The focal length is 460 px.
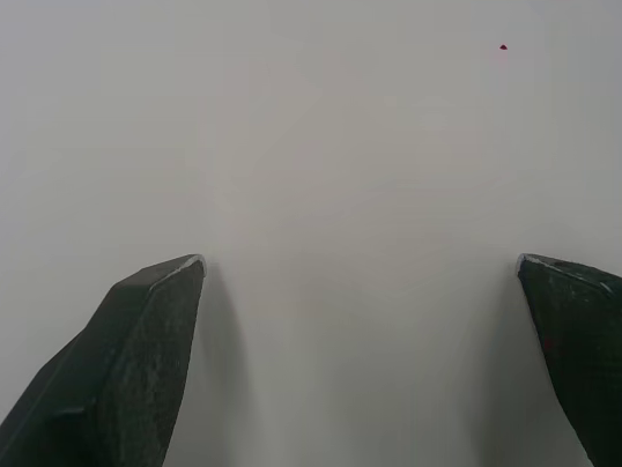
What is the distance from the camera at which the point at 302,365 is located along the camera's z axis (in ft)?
0.316

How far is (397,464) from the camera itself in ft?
0.289

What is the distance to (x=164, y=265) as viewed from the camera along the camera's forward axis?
8.7 cm

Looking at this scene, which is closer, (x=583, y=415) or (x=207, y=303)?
(x=583, y=415)

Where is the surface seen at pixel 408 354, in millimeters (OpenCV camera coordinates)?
(21, 25, 95)

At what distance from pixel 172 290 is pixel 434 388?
0.055 meters

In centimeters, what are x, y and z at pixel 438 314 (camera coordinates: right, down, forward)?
(2.8, 1.7, 9.8)

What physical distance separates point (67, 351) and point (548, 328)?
80 millimetres

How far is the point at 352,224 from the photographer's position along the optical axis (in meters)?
0.107

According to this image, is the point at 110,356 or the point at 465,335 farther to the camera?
the point at 465,335

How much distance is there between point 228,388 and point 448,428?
1.77 inches

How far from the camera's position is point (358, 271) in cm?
10.3

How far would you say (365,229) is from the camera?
0.106 m

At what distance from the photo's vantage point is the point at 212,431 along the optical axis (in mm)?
93

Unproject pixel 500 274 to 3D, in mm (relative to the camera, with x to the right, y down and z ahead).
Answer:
(42, 9, 101)

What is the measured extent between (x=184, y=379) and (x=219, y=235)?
3.7 centimetres

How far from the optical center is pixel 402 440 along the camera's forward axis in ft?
0.293

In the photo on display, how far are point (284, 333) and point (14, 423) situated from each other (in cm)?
5.2

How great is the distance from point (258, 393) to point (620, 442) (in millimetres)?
63

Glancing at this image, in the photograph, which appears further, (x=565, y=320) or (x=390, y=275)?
(x=390, y=275)

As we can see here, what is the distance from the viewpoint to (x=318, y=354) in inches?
3.81
